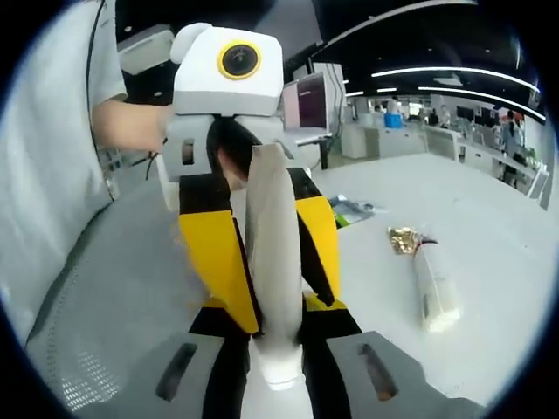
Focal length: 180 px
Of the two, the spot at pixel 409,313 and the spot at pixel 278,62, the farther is the spot at pixel 409,313.
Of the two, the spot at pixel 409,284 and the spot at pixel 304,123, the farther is the spot at pixel 304,123.
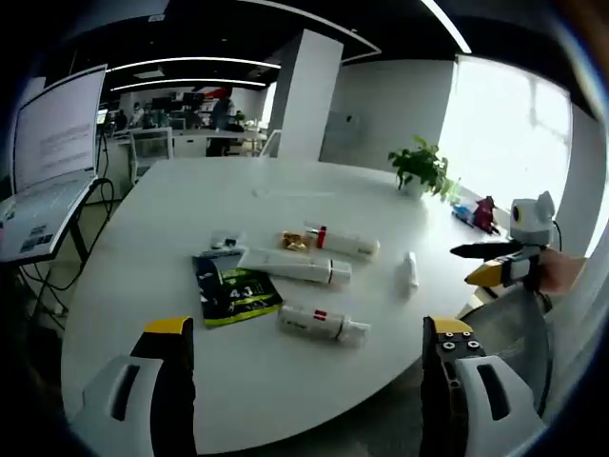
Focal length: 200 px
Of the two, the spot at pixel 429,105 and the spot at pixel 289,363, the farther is the spot at pixel 429,105.
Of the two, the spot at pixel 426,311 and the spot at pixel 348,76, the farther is the spot at pixel 348,76.
